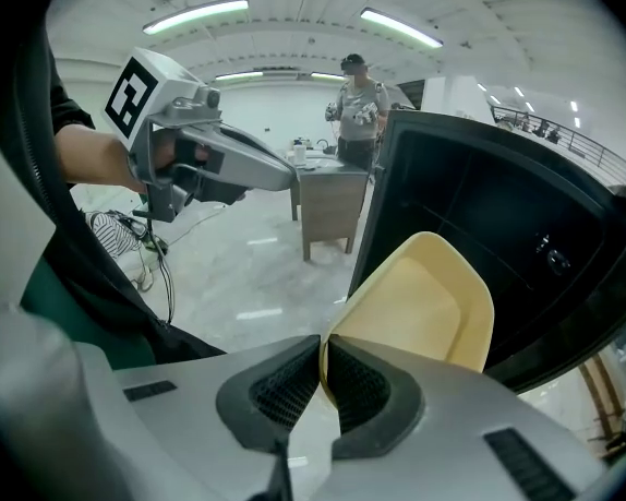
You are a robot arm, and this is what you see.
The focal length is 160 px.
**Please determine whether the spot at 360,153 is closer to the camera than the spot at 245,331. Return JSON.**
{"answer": false}

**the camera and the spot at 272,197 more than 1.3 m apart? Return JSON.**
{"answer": true}

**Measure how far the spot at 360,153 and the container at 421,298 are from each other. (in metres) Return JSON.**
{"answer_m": 1.71}

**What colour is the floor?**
White or light grey

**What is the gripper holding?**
It is holding a pale yellow plastic container by its rim.

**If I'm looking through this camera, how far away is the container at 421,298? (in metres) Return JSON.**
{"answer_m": 0.15}

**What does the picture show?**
A gripper holds a pale yellow container beside a large black panel, with another hand-held gripper and a person standing by a table in a bright white room.

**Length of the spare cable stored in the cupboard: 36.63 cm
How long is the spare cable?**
36.63 cm

